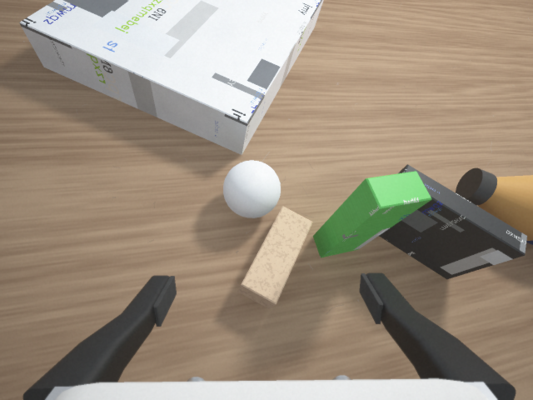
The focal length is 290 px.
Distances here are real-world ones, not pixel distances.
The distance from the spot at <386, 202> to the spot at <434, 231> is 81 mm.
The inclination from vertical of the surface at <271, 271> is 90 deg.
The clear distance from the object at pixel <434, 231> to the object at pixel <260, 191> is 70 mm.
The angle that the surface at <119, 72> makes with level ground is 89 deg.
